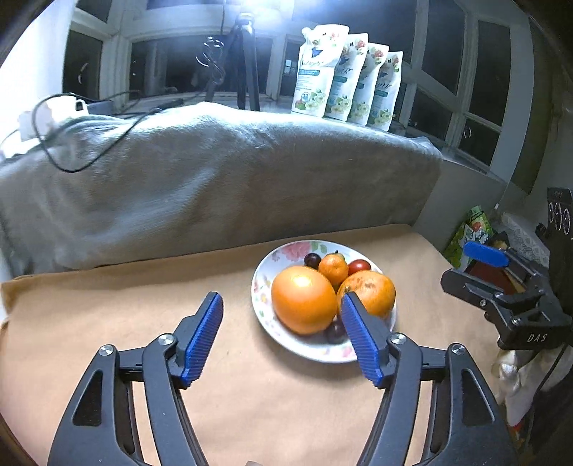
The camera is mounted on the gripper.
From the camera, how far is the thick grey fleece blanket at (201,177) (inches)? 8.7 inches
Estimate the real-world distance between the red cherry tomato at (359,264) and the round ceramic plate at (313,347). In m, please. 0.125 metres
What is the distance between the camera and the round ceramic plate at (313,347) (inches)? 8.0 inches
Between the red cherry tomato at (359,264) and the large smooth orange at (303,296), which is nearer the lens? The large smooth orange
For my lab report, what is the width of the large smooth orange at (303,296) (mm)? 63 millimetres
